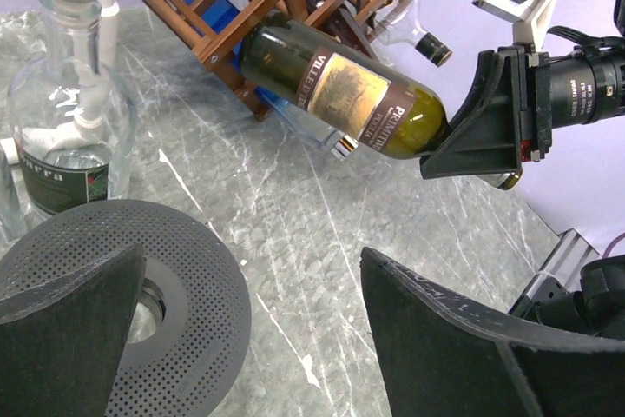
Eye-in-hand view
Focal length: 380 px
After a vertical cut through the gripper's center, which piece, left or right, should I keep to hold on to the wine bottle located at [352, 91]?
right

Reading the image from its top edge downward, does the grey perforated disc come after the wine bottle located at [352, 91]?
yes

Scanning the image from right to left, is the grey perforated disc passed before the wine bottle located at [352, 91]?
no

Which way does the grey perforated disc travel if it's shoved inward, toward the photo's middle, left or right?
right

